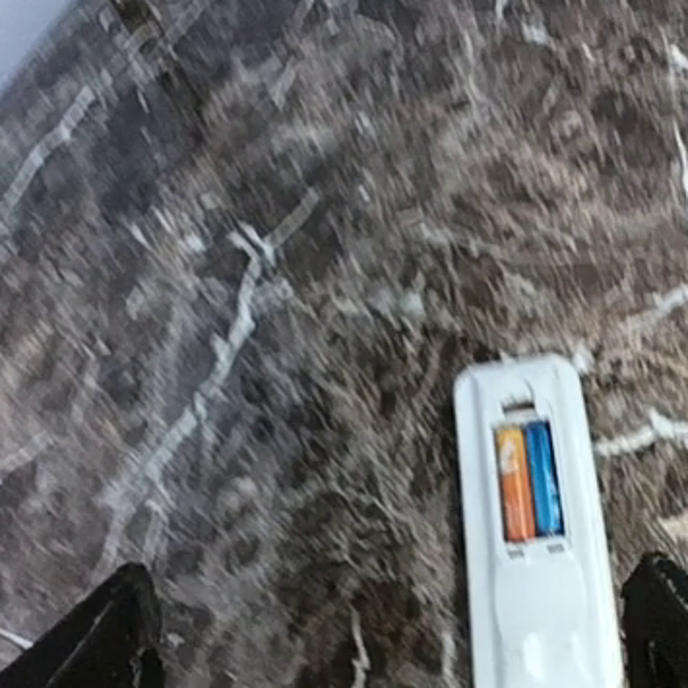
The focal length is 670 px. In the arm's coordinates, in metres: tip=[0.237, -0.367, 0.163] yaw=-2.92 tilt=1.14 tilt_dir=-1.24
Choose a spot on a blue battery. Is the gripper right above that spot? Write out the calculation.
Blue battery: pixel (547, 510)
Going straight down, the gripper lands at: (489, 659)
Offset right in the picture ~ 0.023 m
Offset up in the picture ~ 0.049 m
Picture right, in the arm's axes = (cos(yaw), sin(yaw)) = (cos(-2.92), sin(-2.92)) = (-0.976, -0.220)
Picture up, in the arm's axes = (-sin(yaw), cos(yaw)) = (0.220, -0.976)
Move = offset right * picture right + offset up * picture up = 0.023 * (-0.976, -0.220) + 0.049 * (0.220, -0.976) = (-0.012, -0.053) m
New position = tip + move = (0.237, -0.367) + (-0.012, -0.053) = (0.225, -0.420) m
Length of the move = sqrt((-0.012)**2 + (-0.053)**2) = 0.054 m
Lined up (within 0.02 m)? 0.054 >= 0.02, so no
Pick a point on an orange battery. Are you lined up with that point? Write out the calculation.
Orange battery: pixel (508, 438)
Going straight down, the gripper lands at: (489, 659)
Offset right in the picture ~ 0.013 m
Offset up in the picture ~ 0.078 m
Picture right, in the arm's axes = (cos(yaw), sin(yaw)) = (cos(-2.92), sin(-2.92)) = (-0.976, -0.220)
Picture up, in the arm's axes = (-sin(yaw), cos(yaw)) = (0.220, -0.976)
Move = offset right * picture right + offset up * picture up = 0.013 * (-0.976, -0.220) + 0.078 * (0.220, -0.976) = (0.004, -0.079) m
New position = tip + move = (0.237, -0.367) + (0.004, -0.079) = (0.241, -0.446) m
Length of the move = sqrt(0.004**2 + (-0.079)**2) = 0.079 m
Lined up (within 0.02 m)? 0.079 >= 0.02, so no
